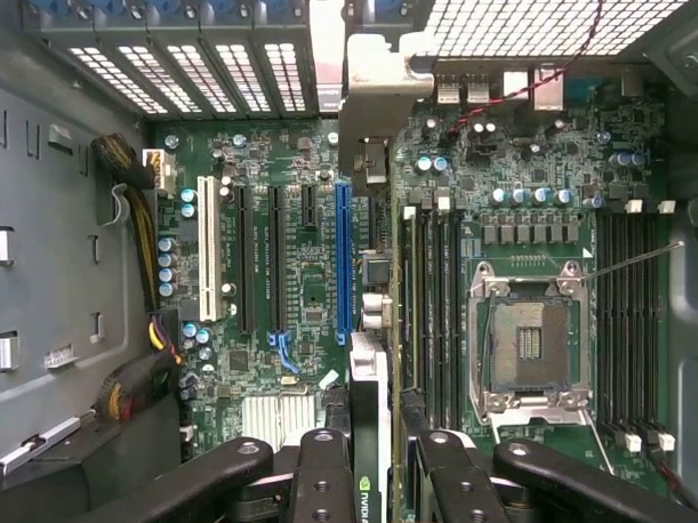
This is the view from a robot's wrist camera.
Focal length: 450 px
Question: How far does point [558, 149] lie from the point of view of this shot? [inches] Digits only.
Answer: 11

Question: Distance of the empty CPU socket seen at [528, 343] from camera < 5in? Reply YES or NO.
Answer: NO

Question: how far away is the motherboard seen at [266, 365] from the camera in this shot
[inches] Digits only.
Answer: 11

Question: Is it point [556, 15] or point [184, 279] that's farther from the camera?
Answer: point [184, 279]

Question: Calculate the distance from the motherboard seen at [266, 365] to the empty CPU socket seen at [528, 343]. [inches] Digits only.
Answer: 6

